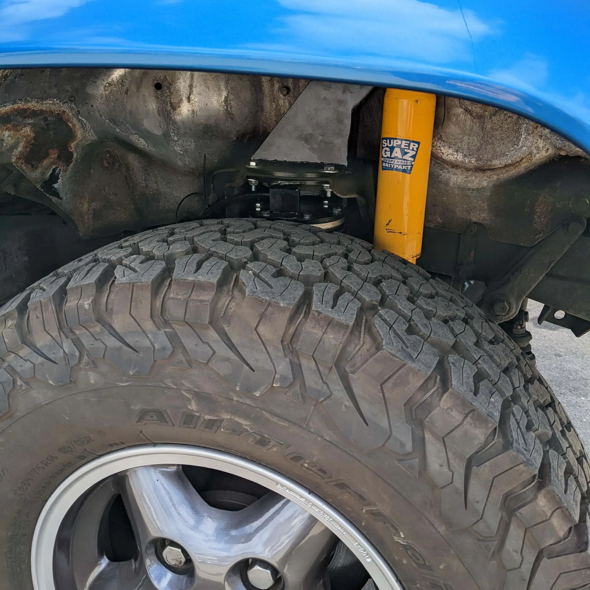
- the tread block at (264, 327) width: 5.2 centimetres
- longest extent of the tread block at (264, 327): 12.2 centimetres
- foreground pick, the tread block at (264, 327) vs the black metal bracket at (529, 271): the tread block
